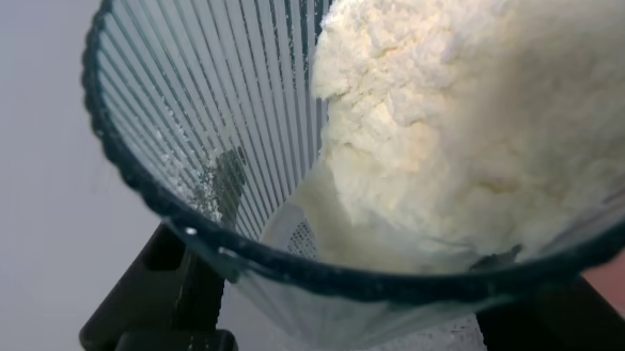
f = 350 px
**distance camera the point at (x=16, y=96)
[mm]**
Approximately 402 mm.

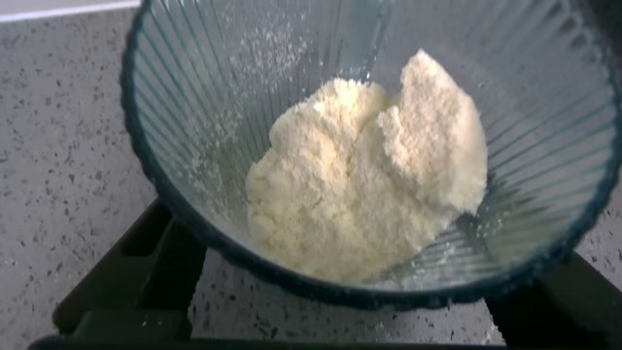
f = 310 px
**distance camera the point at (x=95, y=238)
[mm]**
Approximately 145 mm.

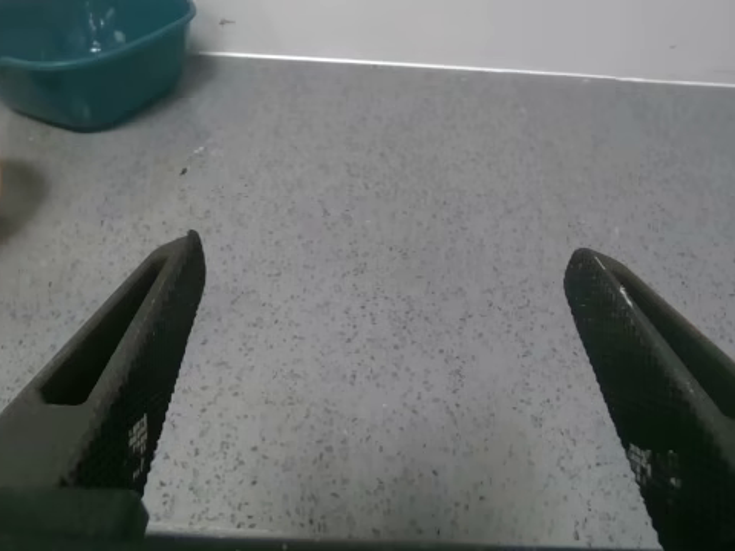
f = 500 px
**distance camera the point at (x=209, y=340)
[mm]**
Approximately 307 mm.

